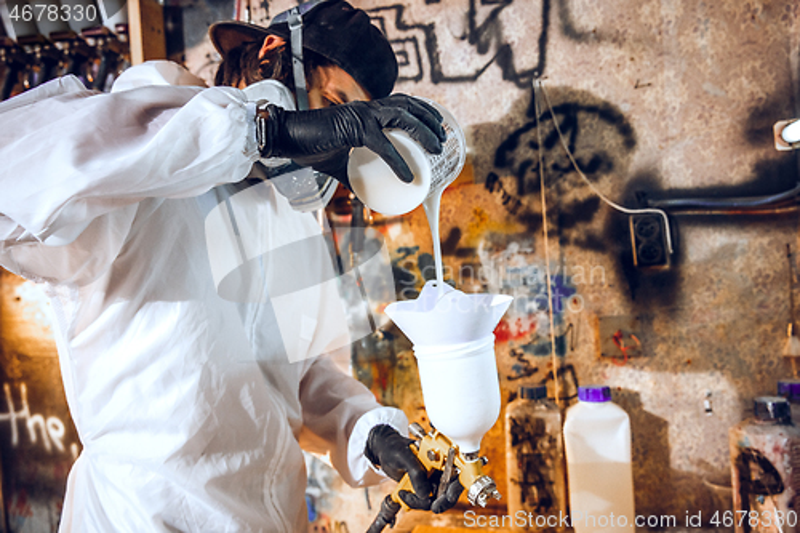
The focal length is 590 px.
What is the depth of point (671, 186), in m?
0.907
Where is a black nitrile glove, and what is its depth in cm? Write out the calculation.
Location: (351, 132)
Edge pixels: (264, 140), (442, 127)
Size in the image = √((442 - 264)² + (140 - 127)²) = 178 px
Real size ≈ 16.2 cm
Distance = focal length · real size / size in the image = 590 · 16.2 / 178 = 53.7 cm
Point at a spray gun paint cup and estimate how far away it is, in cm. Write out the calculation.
Location: (455, 359)
Edge pixels: (434, 282), (472, 452)
Size in the image = √((472 - 434)² + (452 - 282)²) = 174 px
Real size ≈ 16.1 cm
Distance = focal length · real size / size in the image = 590 · 16.1 / 174 = 54.6 cm
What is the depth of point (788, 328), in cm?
86.8
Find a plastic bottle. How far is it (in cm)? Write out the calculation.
Location: (599, 463)
Edge pixels: (592, 386), (604, 530)
Size in the image = √((604 - 592)² + (530 - 386)²) = 144 px
Real size ≈ 20.8 cm
Distance = focal length · real size / size in the image = 590 · 20.8 / 144 = 85.2 cm
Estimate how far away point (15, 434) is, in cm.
114.7
